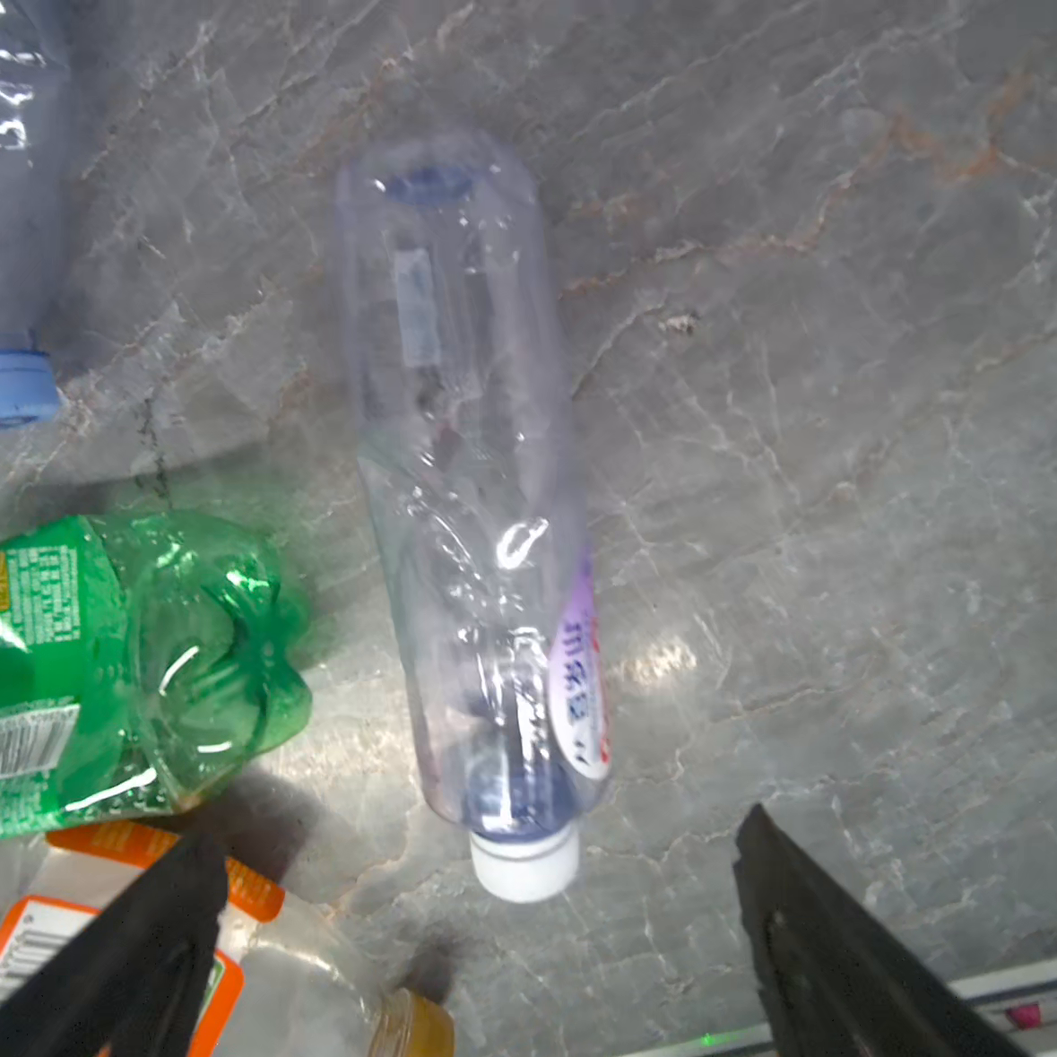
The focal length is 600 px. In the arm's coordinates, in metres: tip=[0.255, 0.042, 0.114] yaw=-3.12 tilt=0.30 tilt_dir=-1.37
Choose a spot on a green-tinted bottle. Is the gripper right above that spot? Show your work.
Green-tinted bottle: pixel (68, 688)
Spot straight below the gripper: (493, 625)
Error right in the image ≈ -0.124 m
Error up in the image ≈ -0.010 m
Image right, in the arm's axes = (cos(yaw), sin(yaw)) = (cos(-3.12), sin(-3.12)) = (-1.000, -0.022)
Image up, in the arm's axes = (-sin(yaw), cos(yaw)) = (0.022, -1.000)
Move = error right · image right + error up · image up = -0.124 · (-1.000, -0.022) + (-0.010) · (0.022, -1.000) = (0.124, 0.013) m
Target = tip + move = (0.255, 0.042) + (0.124, 0.013) = (0.379, 0.055) m
Distance to move = √(0.124² + 0.013²) = 0.125 m
Lined up (within 0.02 m)? 0.125 ≥ 0.02, so no
